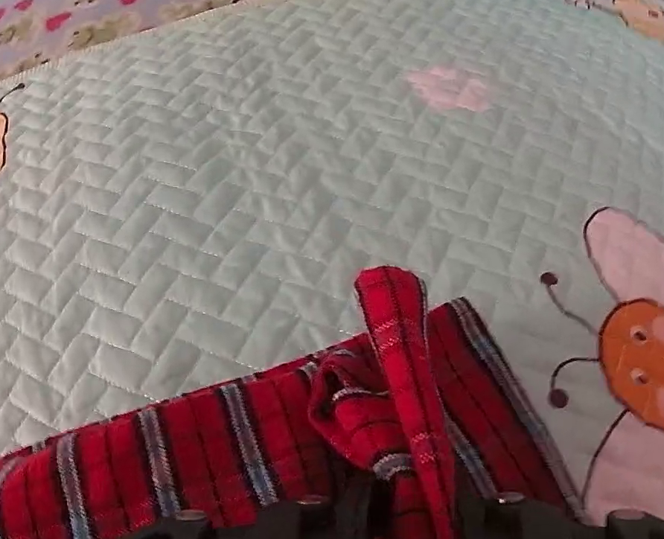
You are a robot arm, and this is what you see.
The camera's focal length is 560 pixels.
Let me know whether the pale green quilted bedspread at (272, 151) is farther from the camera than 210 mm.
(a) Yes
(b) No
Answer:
(a) Yes
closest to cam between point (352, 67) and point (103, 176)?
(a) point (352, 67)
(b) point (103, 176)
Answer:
(b) point (103, 176)
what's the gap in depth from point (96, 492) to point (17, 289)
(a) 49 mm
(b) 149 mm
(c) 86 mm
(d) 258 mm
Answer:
(c) 86 mm
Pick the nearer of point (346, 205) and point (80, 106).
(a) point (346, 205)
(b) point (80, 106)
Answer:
(a) point (346, 205)
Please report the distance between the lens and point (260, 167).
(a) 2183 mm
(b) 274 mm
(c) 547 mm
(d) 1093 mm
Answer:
(b) 274 mm
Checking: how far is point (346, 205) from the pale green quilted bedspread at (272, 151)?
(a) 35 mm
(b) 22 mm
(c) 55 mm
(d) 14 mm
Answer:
(c) 55 mm
